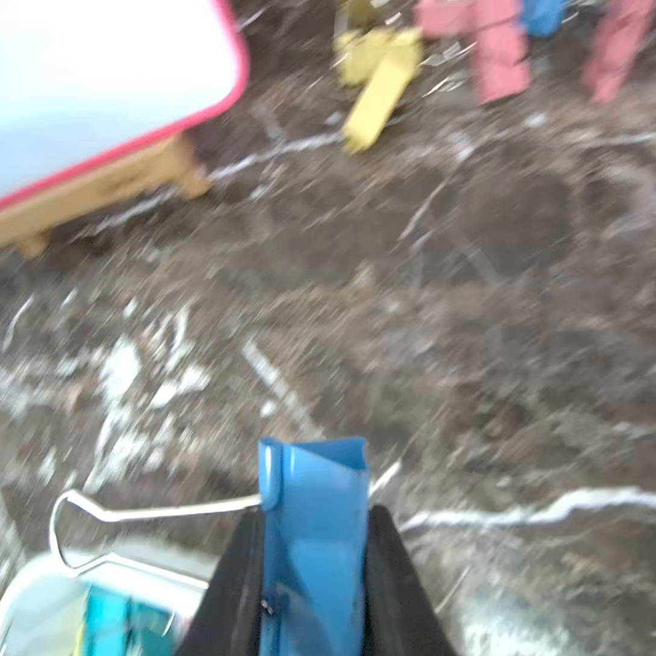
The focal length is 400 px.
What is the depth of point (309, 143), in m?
0.28
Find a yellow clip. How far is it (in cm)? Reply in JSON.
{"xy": [398, 68], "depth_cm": 25.0}
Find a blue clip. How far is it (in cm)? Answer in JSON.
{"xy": [314, 476], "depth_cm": 8.1}
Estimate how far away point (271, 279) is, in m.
0.28
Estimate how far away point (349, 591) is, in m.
0.08
